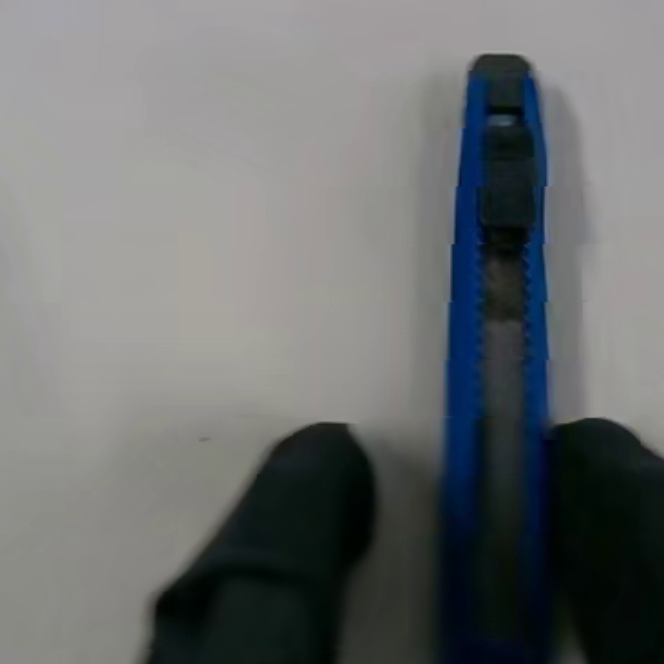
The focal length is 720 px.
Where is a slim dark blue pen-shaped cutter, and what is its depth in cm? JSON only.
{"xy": [474, 559], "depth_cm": 9.6}
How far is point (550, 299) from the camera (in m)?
0.117
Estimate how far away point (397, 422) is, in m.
0.107
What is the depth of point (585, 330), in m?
0.114
